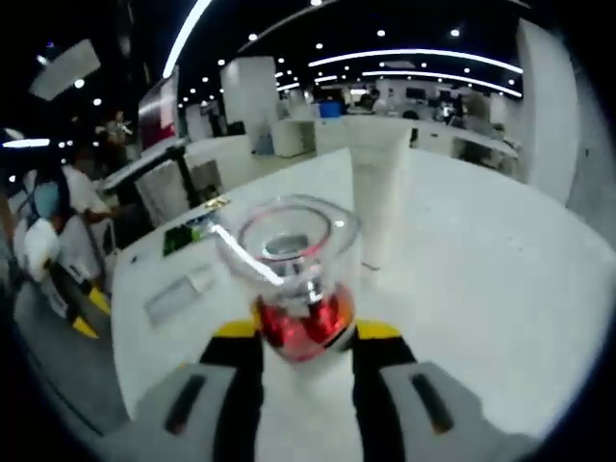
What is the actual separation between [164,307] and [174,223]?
29.6cm

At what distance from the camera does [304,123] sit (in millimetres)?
3419

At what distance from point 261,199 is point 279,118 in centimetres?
360.9

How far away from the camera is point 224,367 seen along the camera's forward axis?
0.204 feet

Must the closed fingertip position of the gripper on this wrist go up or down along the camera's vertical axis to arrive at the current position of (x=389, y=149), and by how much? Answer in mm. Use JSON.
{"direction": "up", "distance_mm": 120}

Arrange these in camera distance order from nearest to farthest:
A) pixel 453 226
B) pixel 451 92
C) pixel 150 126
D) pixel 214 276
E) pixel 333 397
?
pixel 333 397
pixel 214 276
pixel 453 226
pixel 150 126
pixel 451 92

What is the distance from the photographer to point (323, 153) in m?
2.918

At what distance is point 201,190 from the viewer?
6.292 ft

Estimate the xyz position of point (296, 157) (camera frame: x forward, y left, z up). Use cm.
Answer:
(361.2, 21.7, 135.4)

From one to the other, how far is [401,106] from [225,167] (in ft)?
13.500

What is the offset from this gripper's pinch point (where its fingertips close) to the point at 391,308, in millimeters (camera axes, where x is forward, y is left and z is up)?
(72, -81, -33)

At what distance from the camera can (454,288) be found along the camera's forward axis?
0.200m

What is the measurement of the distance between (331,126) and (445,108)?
119.81 inches

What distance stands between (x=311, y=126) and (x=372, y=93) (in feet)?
7.370

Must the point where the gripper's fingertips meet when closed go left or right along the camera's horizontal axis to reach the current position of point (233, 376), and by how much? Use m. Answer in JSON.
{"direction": "left", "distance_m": 0.040}

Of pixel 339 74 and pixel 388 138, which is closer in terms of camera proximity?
pixel 388 138

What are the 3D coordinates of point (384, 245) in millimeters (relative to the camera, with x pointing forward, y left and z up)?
(193, -77, -17)

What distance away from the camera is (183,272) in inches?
11.04

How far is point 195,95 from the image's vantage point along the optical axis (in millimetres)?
3624

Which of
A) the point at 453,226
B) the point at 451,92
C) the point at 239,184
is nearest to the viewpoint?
the point at 453,226

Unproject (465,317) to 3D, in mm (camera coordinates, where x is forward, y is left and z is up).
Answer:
(163, -181, -101)

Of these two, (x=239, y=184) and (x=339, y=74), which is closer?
(x=239, y=184)

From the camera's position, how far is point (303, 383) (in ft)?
0.469

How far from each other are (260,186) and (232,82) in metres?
4.359

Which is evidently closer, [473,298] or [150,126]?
[473,298]

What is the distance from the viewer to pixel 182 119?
3.731 metres

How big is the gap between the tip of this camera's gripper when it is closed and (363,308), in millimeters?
98
